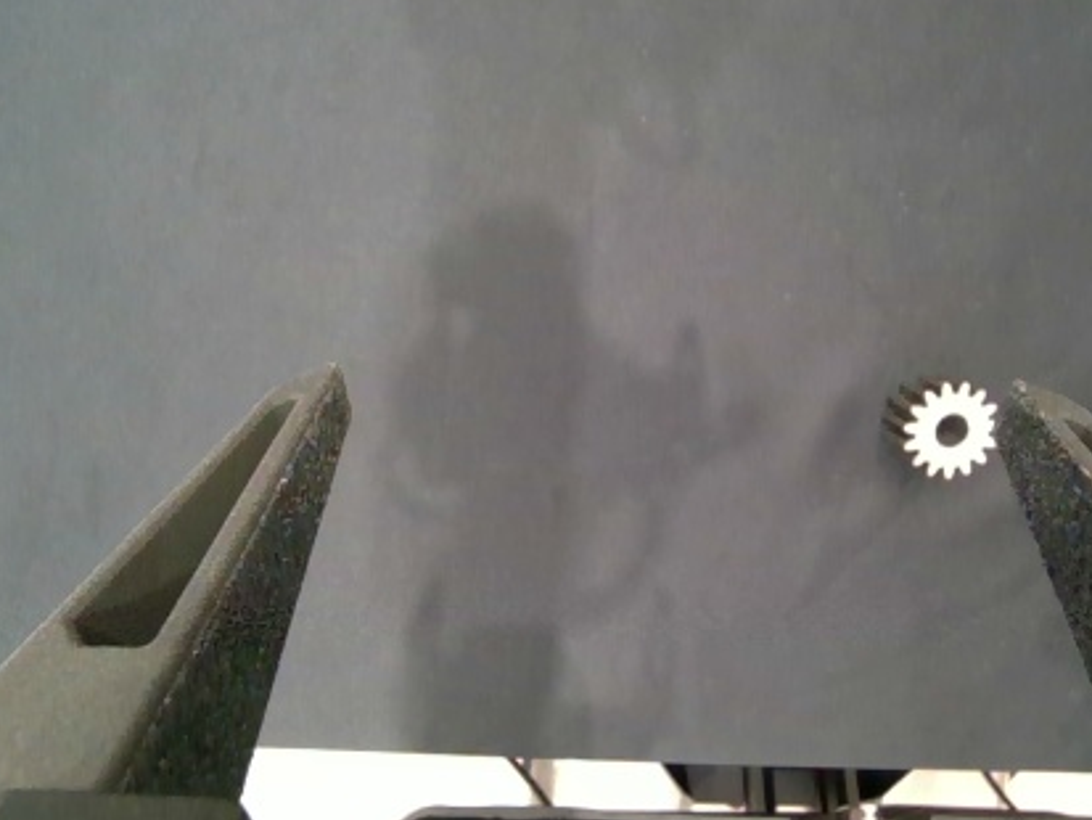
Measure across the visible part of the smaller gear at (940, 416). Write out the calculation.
Actual size: about 4.0 cm
Endpoints: (936, 474), (943, 381)
Size in the image = sqrt((943 - 936)^2 + (474 - 381)^2) = 93 px
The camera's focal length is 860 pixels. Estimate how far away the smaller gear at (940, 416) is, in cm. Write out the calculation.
Depth = focal length * actual size / size in the image = 860 * 4.0 / 93 = 37.0 cm
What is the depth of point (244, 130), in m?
0.341
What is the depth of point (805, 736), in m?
0.419
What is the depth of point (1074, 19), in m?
0.354
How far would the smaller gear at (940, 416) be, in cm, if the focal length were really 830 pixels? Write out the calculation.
Depth = focal length * actual size / size in the image = 830 * 4.0 / 93 = 35.7 cm
